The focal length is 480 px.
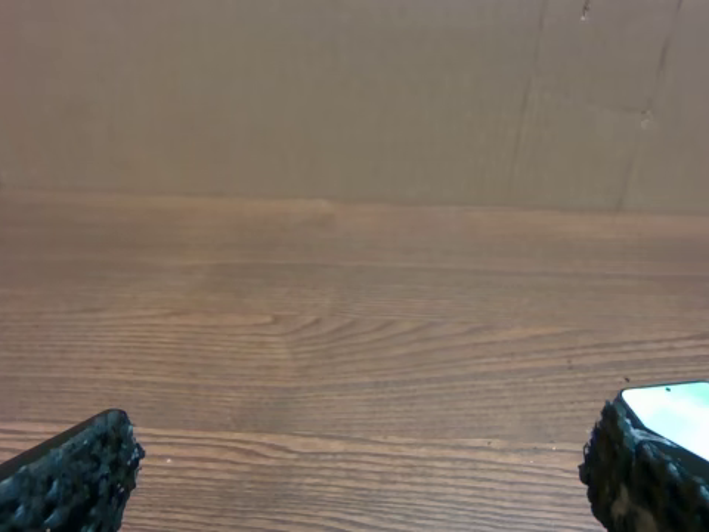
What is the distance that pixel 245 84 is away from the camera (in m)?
0.556

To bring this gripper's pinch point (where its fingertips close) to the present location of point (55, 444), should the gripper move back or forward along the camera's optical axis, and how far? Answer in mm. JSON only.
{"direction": "back", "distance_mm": 18}

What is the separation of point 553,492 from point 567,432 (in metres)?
0.049

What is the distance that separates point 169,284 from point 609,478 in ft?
1.377

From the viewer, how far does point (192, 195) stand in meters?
0.627

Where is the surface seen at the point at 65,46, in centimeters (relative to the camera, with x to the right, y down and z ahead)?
(-32.6, -24.8, 54.8)

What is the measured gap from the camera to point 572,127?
55.7 cm

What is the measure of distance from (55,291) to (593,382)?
0.454 metres

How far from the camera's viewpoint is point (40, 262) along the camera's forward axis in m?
0.482

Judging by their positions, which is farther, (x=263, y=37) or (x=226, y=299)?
(x=263, y=37)

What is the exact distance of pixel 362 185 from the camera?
609 millimetres

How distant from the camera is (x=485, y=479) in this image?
10.68 inches

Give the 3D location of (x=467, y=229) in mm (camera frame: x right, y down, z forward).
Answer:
(131, -42, 551)

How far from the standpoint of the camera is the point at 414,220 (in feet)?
1.869

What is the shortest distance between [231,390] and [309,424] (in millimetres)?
63

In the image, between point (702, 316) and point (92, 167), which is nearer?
point (702, 316)

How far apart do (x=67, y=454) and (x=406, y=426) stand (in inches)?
9.95

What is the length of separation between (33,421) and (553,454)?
12.86 inches

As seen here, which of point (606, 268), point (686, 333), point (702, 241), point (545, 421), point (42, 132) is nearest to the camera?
point (545, 421)

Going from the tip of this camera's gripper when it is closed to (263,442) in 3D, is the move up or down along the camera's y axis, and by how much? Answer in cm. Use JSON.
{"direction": "down", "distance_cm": 7.4}

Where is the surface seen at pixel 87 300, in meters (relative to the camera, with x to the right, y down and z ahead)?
(-0.232, 0.030, 0.424)

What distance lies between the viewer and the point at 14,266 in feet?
1.553

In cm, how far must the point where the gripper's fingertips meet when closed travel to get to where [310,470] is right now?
20.3

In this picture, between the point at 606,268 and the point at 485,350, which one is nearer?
the point at 485,350

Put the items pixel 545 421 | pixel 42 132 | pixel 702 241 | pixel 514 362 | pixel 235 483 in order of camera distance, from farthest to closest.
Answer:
pixel 42 132, pixel 702 241, pixel 514 362, pixel 545 421, pixel 235 483

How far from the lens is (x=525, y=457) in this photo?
284 millimetres

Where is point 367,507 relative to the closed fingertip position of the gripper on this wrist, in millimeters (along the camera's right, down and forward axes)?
(5, 96, 162)
